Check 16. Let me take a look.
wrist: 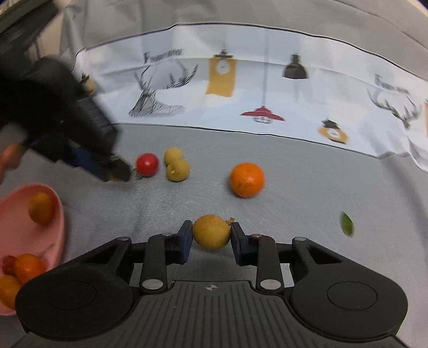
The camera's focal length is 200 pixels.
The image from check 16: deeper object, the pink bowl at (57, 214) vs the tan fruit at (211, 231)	The pink bowl.
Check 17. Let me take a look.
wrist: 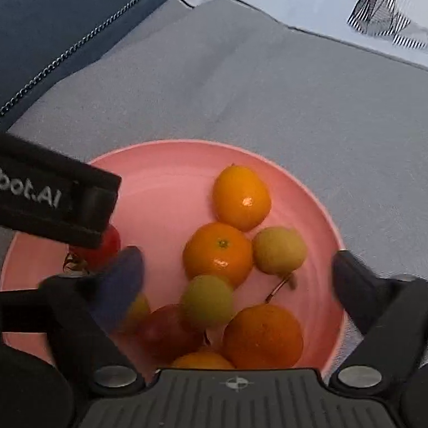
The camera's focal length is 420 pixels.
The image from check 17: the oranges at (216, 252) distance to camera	21 centimetres.
